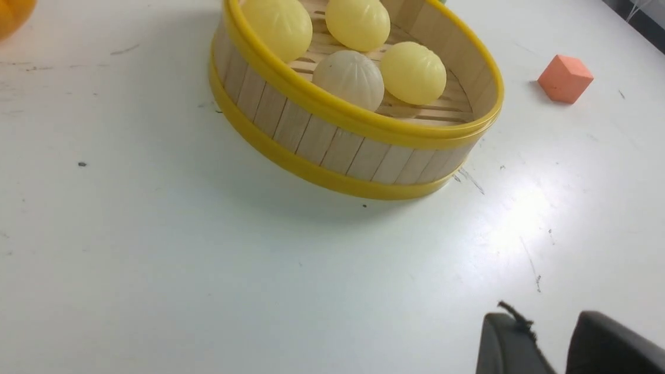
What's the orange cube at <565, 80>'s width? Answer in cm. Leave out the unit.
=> 5
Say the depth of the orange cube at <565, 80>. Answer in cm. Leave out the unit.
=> 57
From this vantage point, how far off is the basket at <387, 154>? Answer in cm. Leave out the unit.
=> 35
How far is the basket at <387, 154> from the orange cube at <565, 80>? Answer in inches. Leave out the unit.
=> 13
